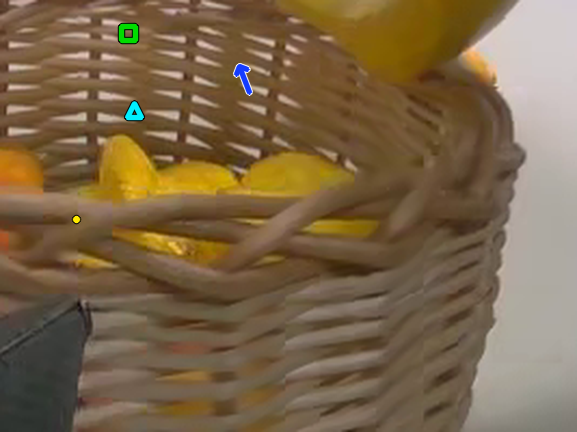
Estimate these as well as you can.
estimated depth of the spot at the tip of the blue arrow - 31.0 centimeters
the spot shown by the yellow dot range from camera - 13.4 centimeters
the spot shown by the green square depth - 30.6 centimeters
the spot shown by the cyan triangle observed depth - 31.8 centimeters
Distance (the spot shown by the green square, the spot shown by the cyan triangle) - 2.9 centimeters
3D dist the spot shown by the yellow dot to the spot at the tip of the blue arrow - 18.5 centimeters
